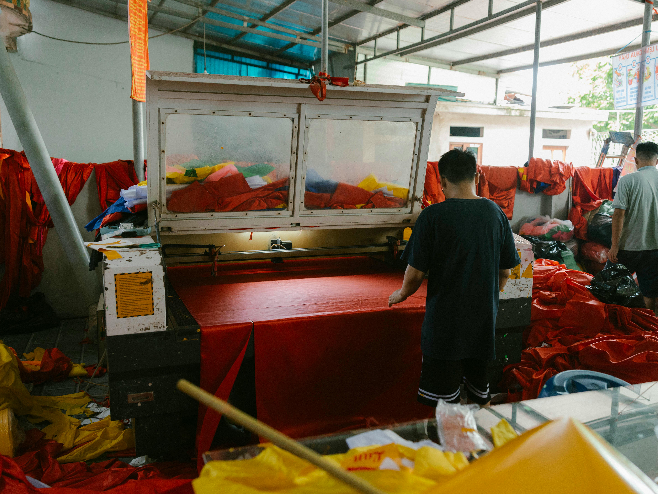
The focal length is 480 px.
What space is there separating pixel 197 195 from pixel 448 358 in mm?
1883

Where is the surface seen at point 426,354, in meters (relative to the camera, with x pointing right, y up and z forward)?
(0.47, -0.52, 2.29)

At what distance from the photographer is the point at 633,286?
3786 millimetres

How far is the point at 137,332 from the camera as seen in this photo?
7.09 ft

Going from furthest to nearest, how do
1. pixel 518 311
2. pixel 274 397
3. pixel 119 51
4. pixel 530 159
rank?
1. pixel 119 51
2. pixel 530 159
3. pixel 518 311
4. pixel 274 397

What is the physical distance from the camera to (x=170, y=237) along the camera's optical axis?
130 inches

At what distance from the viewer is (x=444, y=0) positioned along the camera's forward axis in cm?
742

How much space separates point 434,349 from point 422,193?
1.93 meters

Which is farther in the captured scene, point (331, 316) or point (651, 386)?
point (331, 316)

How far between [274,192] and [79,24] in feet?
29.7

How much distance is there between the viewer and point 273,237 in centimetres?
364

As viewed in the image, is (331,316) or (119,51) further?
(119,51)

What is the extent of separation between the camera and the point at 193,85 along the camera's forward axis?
9.27 feet

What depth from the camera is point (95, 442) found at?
273cm

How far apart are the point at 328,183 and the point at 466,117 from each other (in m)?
10.3

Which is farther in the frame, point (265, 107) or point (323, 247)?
point (323, 247)

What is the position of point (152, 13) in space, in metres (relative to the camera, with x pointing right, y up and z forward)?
(-3.48, 4.61, 9.47)

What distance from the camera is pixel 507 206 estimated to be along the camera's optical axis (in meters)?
6.82

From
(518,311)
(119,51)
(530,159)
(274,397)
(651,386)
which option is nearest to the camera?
(651,386)

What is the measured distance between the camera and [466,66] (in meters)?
12.0

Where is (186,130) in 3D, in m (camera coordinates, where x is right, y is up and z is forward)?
(-0.88, 0.72, 2.96)

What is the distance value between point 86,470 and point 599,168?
7405mm

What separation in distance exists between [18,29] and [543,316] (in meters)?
8.63
